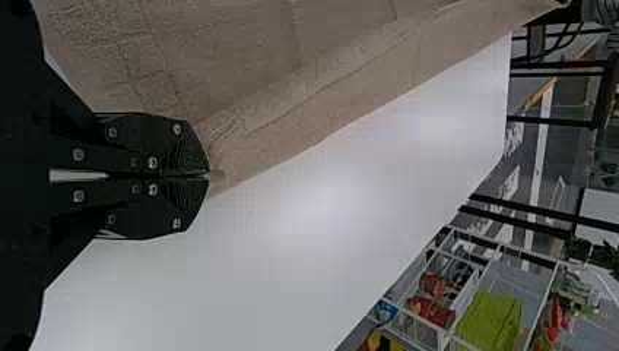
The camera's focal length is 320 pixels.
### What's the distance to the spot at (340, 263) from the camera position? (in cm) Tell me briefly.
The spot at (340, 263) has a depth from the camera of 48.4 cm.

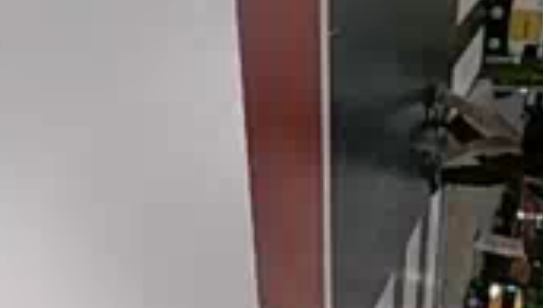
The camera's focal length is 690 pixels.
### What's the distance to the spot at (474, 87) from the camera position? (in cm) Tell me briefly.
The spot at (474, 87) has a depth from the camera of 801.2 cm.

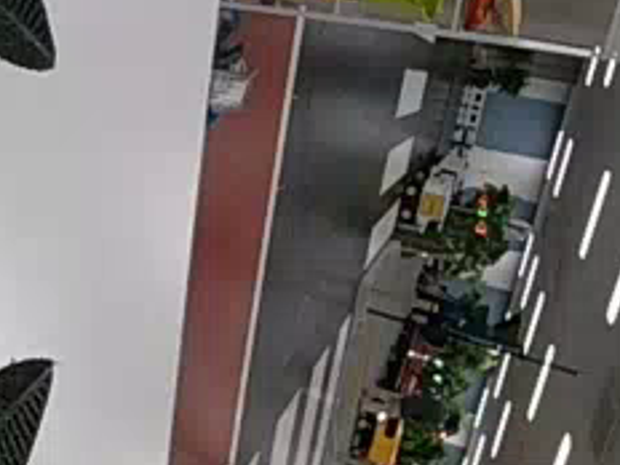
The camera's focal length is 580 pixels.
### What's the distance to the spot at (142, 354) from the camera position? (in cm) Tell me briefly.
The spot at (142, 354) has a depth from the camera of 52.5 cm.

